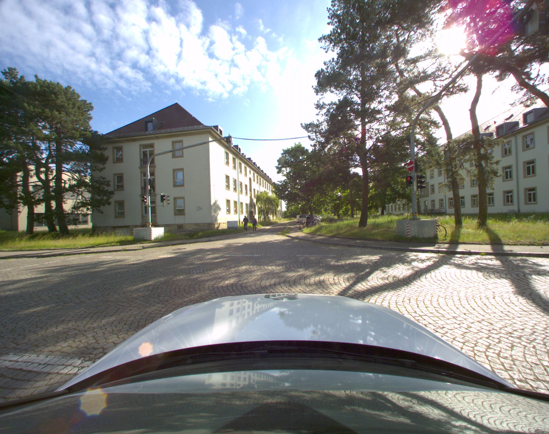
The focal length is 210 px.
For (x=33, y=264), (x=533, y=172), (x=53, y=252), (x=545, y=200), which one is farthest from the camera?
(x=533, y=172)

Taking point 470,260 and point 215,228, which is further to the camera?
point 215,228

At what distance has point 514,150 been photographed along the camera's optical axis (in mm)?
28530

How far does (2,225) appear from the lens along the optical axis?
95.8 ft

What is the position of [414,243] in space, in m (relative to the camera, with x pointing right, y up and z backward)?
(6.47, -1.31, -9.74)

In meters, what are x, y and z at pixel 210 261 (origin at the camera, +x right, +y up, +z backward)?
(-2.40, -1.59, -7.24)

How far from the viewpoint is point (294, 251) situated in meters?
9.06

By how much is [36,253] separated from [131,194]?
16002mm

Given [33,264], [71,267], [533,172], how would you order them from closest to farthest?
[71,267] < [33,264] < [533,172]

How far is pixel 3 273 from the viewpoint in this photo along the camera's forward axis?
6604mm

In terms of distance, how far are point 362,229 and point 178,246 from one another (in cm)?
1341

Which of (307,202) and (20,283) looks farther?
(307,202)

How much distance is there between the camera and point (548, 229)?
31.1 feet

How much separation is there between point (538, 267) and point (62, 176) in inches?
1419

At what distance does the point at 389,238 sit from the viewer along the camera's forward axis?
1102 centimetres

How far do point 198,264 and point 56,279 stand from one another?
364cm

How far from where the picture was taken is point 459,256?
7.15 meters

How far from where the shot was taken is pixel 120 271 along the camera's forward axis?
631 cm

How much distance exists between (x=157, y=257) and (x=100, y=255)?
383cm

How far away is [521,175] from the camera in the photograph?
91.2 feet

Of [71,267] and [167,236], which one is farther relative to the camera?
[167,236]

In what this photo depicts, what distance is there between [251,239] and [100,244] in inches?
386

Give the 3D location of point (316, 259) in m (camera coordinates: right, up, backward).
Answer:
(1.30, -1.46, -7.00)
